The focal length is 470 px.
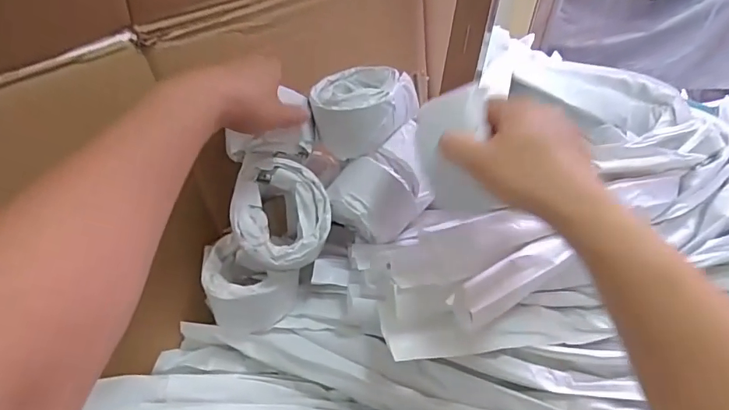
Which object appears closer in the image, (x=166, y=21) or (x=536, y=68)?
(x=166, y=21)

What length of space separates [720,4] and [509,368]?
2.539 meters

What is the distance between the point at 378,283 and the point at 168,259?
0.220 m

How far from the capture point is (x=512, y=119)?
0.306 meters

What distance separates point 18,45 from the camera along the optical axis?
0.334 meters

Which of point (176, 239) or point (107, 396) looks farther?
point (176, 239)

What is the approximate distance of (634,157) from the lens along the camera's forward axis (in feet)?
1.582

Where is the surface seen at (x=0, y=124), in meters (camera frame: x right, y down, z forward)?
(-0.254, -0.056, 0.324)

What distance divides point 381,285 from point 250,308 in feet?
0.433

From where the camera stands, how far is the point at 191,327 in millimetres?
455

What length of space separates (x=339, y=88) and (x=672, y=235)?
394 millimetres

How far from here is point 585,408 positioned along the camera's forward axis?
1.193 ft

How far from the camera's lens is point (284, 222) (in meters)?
0.478

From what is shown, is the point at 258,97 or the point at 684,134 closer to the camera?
the point at 258,97

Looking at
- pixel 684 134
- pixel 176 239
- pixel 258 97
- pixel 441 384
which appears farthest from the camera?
pixel 684 134

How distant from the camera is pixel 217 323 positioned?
0.450 m

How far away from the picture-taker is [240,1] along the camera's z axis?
0.456m

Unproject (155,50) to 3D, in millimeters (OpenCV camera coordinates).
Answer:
(-181, -134, 404)

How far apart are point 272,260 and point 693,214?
479mm

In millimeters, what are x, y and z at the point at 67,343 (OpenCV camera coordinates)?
(-124, 58, 195)

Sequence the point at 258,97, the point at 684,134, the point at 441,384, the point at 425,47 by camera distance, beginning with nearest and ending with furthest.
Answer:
1. the point at 258,97
2. the point at 441,384
3. the point at 684,134
4. the point at 425,47

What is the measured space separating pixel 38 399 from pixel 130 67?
0.295 metres

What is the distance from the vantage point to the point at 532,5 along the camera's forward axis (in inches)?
85.58
